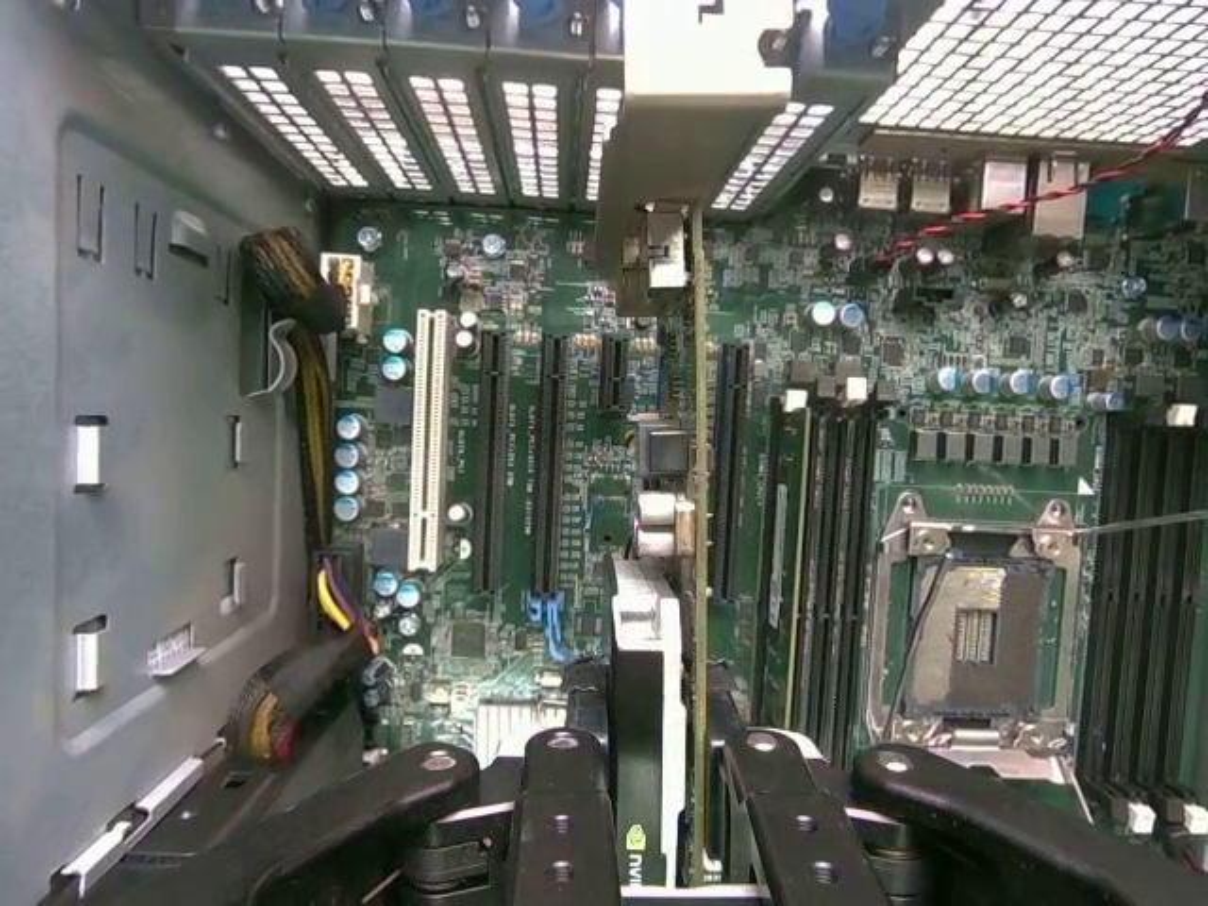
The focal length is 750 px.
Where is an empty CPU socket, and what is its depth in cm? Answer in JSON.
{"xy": [973, 633], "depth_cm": 26.8}
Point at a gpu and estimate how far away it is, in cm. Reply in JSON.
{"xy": [646, 661], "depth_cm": 12.3}
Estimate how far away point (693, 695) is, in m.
0.124
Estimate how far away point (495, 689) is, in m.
0.261
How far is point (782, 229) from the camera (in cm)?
25.8
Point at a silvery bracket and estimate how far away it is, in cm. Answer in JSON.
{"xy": [689, 97], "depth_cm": 9.1}
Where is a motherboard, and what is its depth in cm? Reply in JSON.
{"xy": [569, 378], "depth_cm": 25.7}
